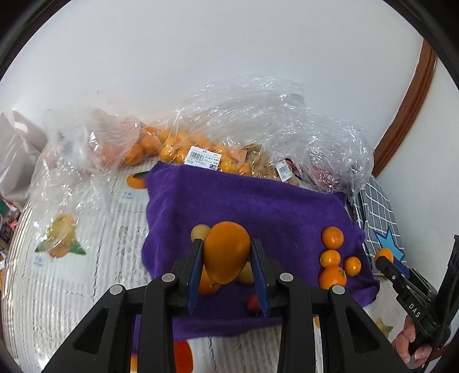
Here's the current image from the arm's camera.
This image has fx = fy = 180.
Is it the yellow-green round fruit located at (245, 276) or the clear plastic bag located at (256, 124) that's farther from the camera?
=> clear plastic bag
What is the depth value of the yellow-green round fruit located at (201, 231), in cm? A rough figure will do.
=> 20
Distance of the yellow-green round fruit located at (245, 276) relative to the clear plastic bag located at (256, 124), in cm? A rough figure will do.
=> 28
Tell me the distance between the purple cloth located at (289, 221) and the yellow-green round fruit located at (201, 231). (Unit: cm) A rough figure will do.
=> 16
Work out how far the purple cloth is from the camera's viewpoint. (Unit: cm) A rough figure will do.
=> 28
